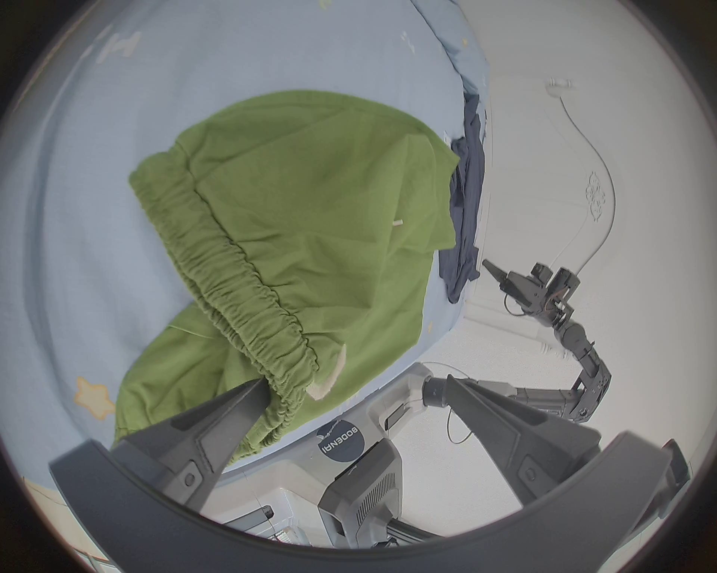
- depth from camera for pixel column 259, row 355
Answer in a sentence.
- I'd estimate 93 mm.
- Nearer to camera: pixel column 368, row 341, or pixel column 245, row 230? Tell me briefly.
- pixel column 245, row 230
- i need the depth for pixel column 452, row 328
Tell me briefly.
- Maybe 789 mm.
- What's the depth to pixel column 226, row 184? Answer in a sentence.
- It's 101 mm away.
- In this image, is pixel column 207, row 247 over 59 mm away from the camera?
- yes
- Guess how far pixel column 379, row 352 is from the lens. Answer in a sentence.
- It's roughly 301 mm from the lens.
- If I drew a straight line from pixel column 368, row 341 to pixel column 245, row 230, how long would it be? Tell me briefly.
- Roughly 210 mm in a straight line.
